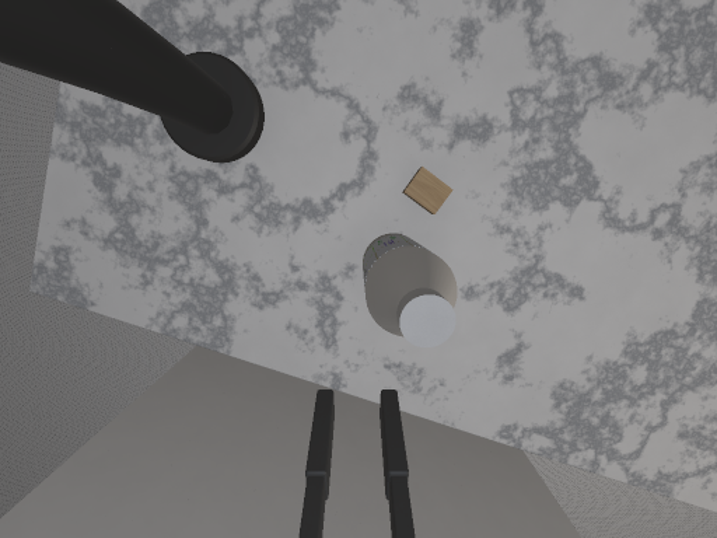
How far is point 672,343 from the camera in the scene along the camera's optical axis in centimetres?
34.2

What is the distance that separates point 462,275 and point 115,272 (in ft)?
1.207

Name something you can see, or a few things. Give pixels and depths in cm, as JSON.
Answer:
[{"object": "bottle", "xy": [404, 278], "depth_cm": 18.5}, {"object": "block", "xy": [427, 191], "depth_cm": 29.2}]

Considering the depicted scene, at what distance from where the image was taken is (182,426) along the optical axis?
0.639 metres

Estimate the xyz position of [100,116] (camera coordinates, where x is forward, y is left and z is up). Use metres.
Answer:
(0.290, 0.246, 0.145)

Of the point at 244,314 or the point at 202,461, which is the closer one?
the point at 244,314

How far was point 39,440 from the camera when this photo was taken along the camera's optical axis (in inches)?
50.88

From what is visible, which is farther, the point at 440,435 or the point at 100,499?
the point at 440,435

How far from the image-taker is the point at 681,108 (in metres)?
0.291

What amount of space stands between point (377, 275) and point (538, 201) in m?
0.214

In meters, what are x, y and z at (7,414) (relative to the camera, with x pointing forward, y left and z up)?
(1.265, 1.457, -0.602)

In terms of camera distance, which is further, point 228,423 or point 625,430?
point 228,423

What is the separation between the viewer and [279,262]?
12.62 inches

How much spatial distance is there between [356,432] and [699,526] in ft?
6.063

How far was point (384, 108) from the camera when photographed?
290 millimetres

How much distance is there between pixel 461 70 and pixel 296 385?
85.8cm

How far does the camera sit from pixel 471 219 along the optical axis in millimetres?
312

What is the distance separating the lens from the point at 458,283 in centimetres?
32.6
